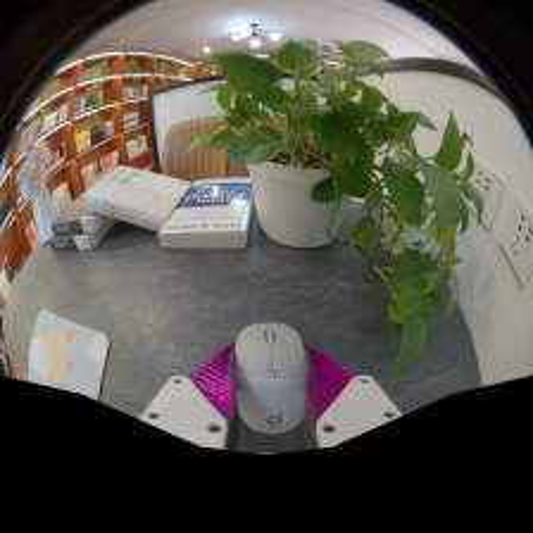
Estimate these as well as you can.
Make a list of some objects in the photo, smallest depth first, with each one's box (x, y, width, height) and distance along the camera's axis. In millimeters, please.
thick white book: [83, 167, 107, 64]; 319 mm
thick white book: [157, 178, 95, 69]; 321 mm
wooden chair: [162, 117, 85, 64]; 1051 mm

